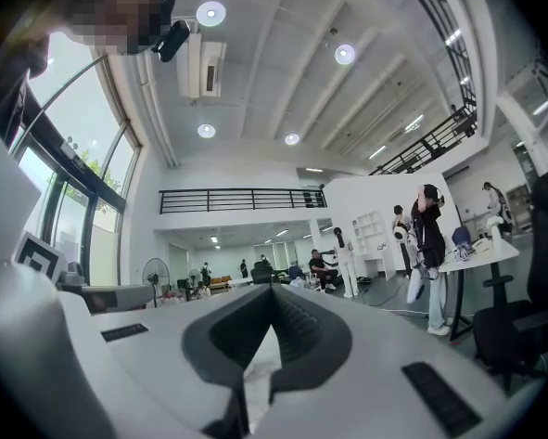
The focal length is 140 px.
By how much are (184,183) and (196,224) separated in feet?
5.211

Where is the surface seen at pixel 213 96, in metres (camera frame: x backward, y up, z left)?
(-2.602, 3.043, 1.506)

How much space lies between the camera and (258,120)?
452.5 cm

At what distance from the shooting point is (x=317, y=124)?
193.74 inches

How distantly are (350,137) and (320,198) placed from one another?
10.632ft

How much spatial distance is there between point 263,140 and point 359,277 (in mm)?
6128

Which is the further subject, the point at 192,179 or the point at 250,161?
the point at 250,161

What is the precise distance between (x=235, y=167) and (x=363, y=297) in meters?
5.393

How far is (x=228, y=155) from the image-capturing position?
192.61 inches

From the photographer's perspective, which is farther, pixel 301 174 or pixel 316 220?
pixel 301 174

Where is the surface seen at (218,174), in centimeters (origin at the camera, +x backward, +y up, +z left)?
(-460.0, 156.3, 196.4)

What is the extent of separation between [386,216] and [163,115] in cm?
740.7

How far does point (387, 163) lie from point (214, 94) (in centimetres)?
590.3

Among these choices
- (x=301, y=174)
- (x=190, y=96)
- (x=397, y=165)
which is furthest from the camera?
(x=301, y=174)

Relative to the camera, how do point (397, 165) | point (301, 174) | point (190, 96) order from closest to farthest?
point (190, 96)
point (397, 165)
point (301, 174)

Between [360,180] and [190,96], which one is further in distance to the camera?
[360,180]

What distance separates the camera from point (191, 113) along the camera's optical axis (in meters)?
3.482

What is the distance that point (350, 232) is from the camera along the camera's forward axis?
423.6 cm

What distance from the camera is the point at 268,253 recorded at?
26.005 ft

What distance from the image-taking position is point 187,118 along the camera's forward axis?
3592 mm

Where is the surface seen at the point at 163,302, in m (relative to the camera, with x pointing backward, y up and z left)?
(-2.672, -2.074, 2.744)

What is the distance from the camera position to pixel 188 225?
3647 mm

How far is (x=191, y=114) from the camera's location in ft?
11.540
